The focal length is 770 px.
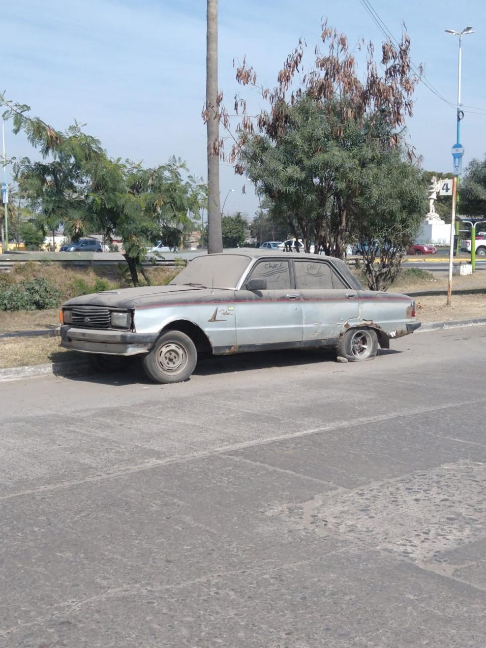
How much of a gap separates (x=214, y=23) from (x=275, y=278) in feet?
17.7

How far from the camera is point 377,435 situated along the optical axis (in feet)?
23.3

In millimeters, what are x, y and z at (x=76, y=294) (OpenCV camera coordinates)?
(-4537, -817, 21102)

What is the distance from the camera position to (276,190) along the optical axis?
15237 millimetres

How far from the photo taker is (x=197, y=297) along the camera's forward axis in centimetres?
986

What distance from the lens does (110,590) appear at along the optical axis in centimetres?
392

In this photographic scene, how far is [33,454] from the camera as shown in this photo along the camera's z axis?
656 cm

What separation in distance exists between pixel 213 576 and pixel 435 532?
147 centimetres

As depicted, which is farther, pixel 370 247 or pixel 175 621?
pixel 370 247

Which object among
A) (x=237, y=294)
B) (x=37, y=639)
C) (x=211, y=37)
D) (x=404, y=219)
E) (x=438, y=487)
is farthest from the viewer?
(x=404, y=219)

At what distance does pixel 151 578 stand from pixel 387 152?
1280 centimetres

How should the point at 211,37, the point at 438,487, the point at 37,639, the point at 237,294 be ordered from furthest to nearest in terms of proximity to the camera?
the point at 211,37
the point at 237,294
the point at 438,487
the point at 37,639

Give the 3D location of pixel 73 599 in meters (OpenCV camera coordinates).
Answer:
(-0.83, 1.36, 3.83)

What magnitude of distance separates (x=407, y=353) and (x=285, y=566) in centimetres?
874

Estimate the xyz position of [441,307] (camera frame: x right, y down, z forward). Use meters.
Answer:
(4.86, -0.41, 18.99)

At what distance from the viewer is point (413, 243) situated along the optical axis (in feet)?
58.6

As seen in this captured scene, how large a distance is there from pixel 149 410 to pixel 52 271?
1494cm

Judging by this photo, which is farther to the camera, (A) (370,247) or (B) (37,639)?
(A) (370,247)

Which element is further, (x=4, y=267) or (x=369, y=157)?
(x=4, y=267)

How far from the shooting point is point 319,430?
23.9 ft

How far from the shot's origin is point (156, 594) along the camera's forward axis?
3882 mm

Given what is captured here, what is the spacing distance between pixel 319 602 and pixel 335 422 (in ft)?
12.8

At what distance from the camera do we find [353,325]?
11.4 metres
